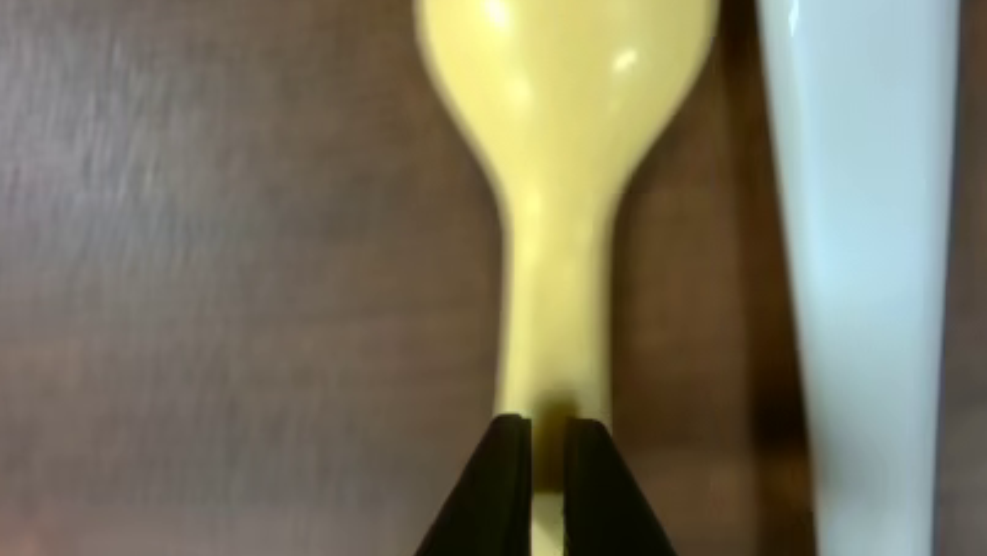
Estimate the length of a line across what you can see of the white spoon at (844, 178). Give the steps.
Physical span ≈ 1.8 cm
Opposite edges: (780, 178), (949, 178)
Span in pixels = 949 - 780 = 169 px
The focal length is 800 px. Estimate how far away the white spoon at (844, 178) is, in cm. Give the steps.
Depth = focal length · physical span / span in pixels = 800 · 1.8 / 169 = 8.5 cm
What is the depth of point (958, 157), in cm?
9.6
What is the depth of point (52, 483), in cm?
11.5
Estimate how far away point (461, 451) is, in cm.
10.7
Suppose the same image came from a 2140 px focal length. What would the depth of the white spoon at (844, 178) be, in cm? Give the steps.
Depth = focal length · physical span / span in pixels = 2140 · 1.8 / 169 = 22.8 cm
